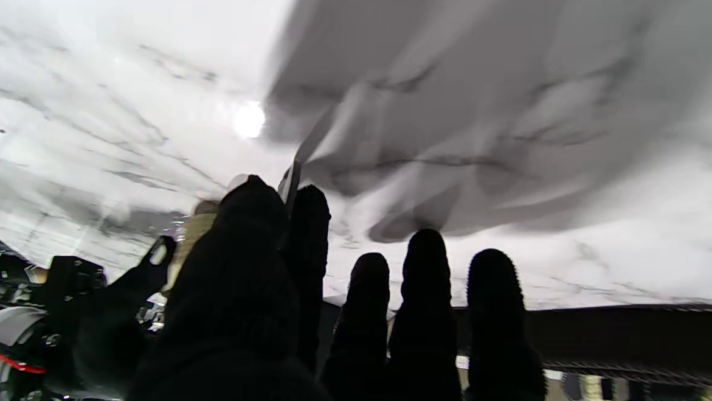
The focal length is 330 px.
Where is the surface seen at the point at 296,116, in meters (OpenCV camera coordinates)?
(-0.019, -0.026, 0.105)

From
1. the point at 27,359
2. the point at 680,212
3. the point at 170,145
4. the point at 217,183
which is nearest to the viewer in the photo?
the point at 680,212

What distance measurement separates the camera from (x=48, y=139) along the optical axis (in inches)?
6.03

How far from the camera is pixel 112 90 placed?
4.41 inches

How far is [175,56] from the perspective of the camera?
0.09 meters

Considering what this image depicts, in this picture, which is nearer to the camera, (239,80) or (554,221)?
(239,80)

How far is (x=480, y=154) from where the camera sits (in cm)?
10.2

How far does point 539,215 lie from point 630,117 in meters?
0.05

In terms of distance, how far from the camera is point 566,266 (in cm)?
15.3

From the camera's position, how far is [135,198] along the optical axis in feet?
0.65

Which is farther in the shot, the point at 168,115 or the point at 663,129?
the point at 168,115

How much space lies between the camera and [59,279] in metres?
0.24

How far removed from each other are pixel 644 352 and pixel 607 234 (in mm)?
85

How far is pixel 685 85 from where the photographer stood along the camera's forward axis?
0.07m

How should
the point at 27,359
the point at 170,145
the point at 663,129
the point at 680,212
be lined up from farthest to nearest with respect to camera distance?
the point at 27,359 → the point at 170,145 → the point at 680,212 → the point at 663,129

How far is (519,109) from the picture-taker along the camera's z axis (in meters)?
0.09

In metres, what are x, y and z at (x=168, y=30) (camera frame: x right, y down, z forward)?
(-0.049, -0.044, 0.086)

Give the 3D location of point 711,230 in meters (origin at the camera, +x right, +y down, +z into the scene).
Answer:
(0.115, 0.010, 0.110)

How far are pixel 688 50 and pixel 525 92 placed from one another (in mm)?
28

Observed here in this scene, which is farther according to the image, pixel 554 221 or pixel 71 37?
pixel 554 221

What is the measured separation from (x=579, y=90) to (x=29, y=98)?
18.7 centimetres

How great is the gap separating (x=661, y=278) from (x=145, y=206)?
0.892ft
